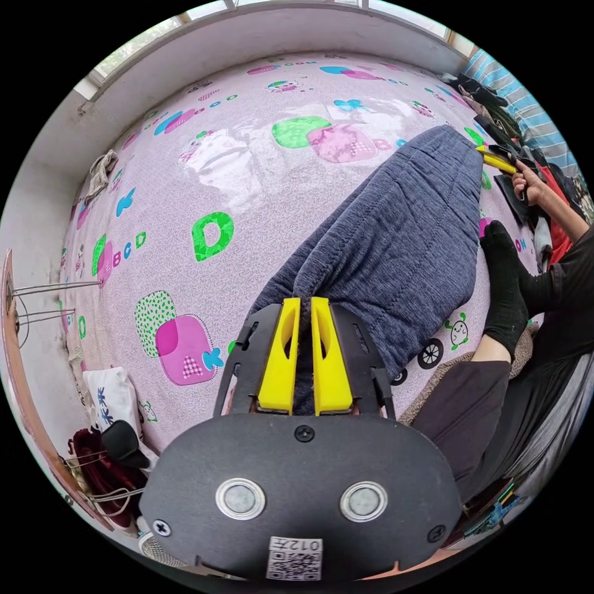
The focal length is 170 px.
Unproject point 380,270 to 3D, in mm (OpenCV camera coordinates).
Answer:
(121, -48, 244)

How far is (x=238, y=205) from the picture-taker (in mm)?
319

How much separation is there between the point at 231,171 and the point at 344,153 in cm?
27.0

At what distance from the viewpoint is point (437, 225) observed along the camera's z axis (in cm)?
23.4

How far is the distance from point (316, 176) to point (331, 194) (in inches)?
2.30

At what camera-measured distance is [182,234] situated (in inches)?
12.96

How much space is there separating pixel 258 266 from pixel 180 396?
35.7 centimetres

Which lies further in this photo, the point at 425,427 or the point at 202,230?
the point at 202,230

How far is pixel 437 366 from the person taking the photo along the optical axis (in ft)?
0.922

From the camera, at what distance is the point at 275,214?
31.3 centimetres

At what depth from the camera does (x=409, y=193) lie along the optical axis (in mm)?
240

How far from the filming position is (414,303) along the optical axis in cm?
23.3

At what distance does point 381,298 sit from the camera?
24.2cm

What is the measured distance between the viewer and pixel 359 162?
0.304 metres

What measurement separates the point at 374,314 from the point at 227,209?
1.157 feet

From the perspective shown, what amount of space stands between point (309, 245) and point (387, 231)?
0.128 metres

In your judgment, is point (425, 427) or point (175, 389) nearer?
point (425, 427)

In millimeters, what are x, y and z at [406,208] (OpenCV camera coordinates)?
(182, -162, 241)

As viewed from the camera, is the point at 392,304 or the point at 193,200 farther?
the point at 193,200

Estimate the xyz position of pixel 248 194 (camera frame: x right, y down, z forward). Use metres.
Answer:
(-0.112, -0.228, 0.318)

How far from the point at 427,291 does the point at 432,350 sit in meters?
0.144
